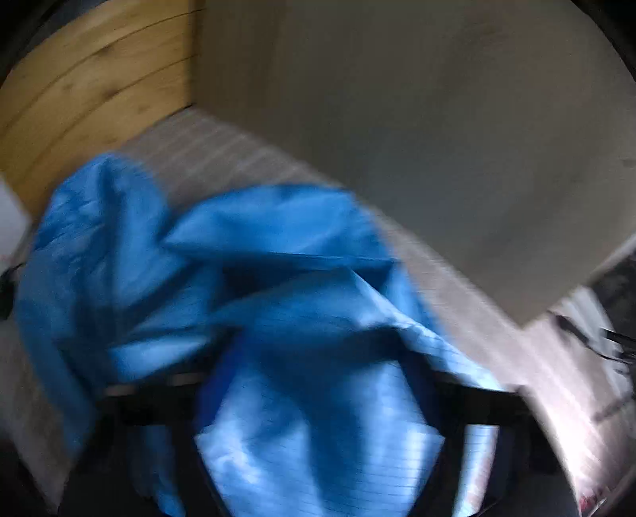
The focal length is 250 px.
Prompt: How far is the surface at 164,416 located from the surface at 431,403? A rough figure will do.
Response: 85 mm

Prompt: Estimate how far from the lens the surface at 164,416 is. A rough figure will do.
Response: 50 mm

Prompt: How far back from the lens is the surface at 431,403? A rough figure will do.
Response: 68 mm

